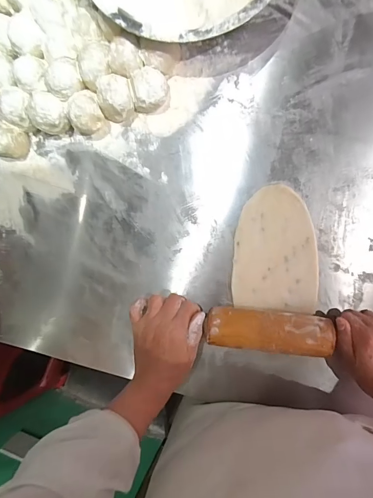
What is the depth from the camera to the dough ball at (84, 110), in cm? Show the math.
Edge pixels: (76, 92), (93, 134)
Real size across the line of sight ≈ 6.4 cm
Size in pixels = √((93 - 76)² + (134 - 92)²) = 45 px
Focal length ≈ 330 px
Distance = focal length · real size / size in pixels = 330 · 6.4 / 45 = 46.9 cm
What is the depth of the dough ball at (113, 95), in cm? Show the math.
Edge pixels: (115, 74), (115, 123)
Real size across the line of sight ≈ 6.8 cm
Size in pixels = 123 - 74 = 49 px
Distance = focal length · real size / size in pixels = 330 · 6.8 / 49 = 45.8 cm
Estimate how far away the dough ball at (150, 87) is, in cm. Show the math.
Edge pixels: (149, 66), (149, 113)
Real size across the line of sight ≈ 6.6 cm
Size in pixels = 113 - 66 = 47 px
Distance = focal length · real size / size in pixels = 330 · 6.6 / 47 = 46.3 cm
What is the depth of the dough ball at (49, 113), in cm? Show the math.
Edge pixels: (48, 92), (48, 134)
Real size across the line of sight ≈ 5.9 cm
Size in pixels = 134 - 92 = 42 px
Distance = focal length · real size / size in pixels = 330 · 5.9 / 42 = 46.4 cm
